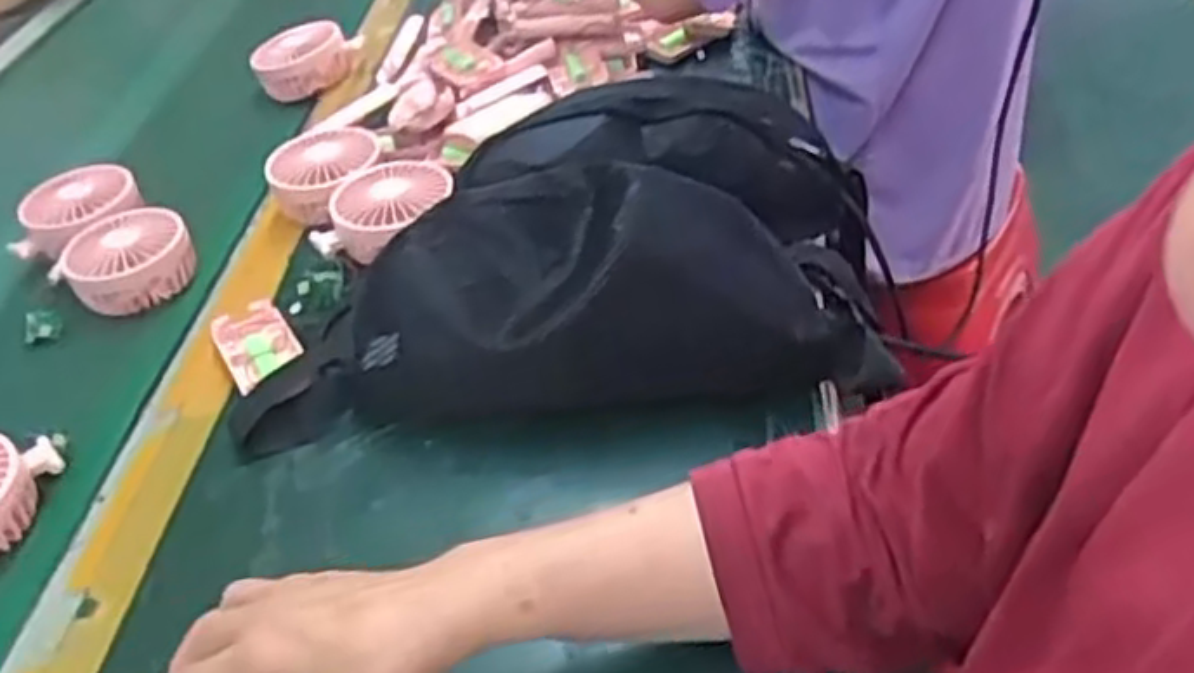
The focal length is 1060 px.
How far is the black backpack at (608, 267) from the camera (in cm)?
66.8
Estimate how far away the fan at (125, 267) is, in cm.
77.3
